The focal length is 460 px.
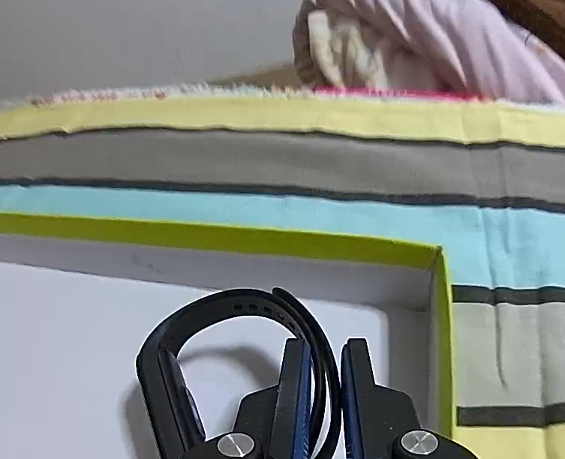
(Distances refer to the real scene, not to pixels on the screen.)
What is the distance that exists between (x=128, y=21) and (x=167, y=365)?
3.810 feet

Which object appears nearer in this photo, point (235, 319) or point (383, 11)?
point (235, 319)

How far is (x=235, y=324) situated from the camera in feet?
0.563

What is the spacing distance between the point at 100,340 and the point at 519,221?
0.188 meters

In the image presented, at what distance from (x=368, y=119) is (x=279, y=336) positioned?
5.83 inches

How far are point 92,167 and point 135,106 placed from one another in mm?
65

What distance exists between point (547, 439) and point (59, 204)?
25.9cm

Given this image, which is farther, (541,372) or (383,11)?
(383,11)

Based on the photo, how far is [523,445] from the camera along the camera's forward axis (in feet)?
0.402

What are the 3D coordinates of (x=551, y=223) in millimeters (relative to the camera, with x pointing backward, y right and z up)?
(-185, 122, 3)

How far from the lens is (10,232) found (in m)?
0.197

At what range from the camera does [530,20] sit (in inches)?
15.17

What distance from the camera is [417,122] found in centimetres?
25.3

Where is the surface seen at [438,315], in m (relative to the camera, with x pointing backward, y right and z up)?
(-0.135, 0.048, -0.027)

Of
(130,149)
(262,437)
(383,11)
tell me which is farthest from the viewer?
(383,11)

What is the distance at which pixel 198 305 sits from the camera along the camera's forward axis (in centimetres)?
13.9

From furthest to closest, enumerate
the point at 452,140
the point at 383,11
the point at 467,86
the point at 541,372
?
1. the point at 383,11
2. the point at 467,86
3. the point at 452,140
4. the point at 541,372

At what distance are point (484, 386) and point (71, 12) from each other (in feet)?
4.005

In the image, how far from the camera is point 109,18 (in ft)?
3.424

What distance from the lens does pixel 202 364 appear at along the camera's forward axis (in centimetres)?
16.1

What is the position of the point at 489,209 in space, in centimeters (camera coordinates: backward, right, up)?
(-19.8, 9.5, 0.9)

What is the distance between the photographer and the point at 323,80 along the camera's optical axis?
0.539 meters
